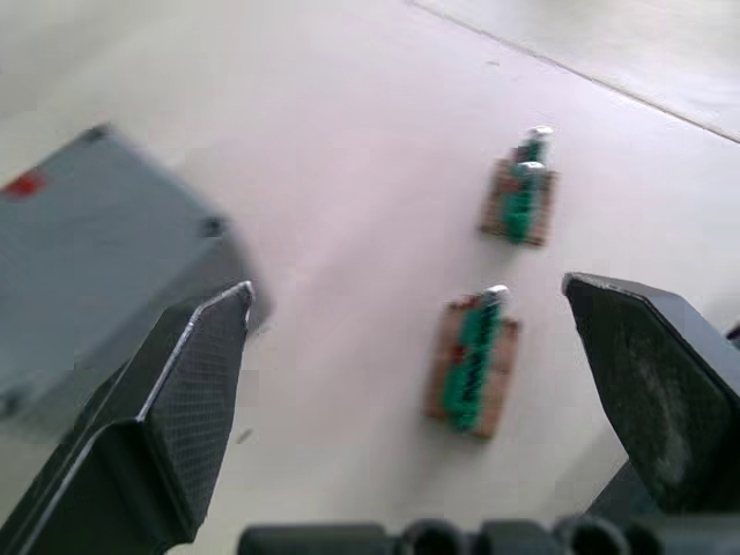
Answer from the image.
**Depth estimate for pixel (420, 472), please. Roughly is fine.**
The distance from the camera to pixel (420, 472) is 15 centimeters.

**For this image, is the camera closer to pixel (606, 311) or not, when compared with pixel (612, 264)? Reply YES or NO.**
YES.

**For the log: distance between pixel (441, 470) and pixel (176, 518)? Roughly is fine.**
A straight line from pixel (441, 470) to pixel (176, 518) would be 10 centimeters long.

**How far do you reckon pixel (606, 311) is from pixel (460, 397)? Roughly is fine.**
Pixel (460, 397) lies at a distance from pixel (606, 311) of about 8 centimeters.

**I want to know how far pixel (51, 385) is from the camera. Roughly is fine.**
The camera is separated from pixel (51, 385) by 11 centimeters.

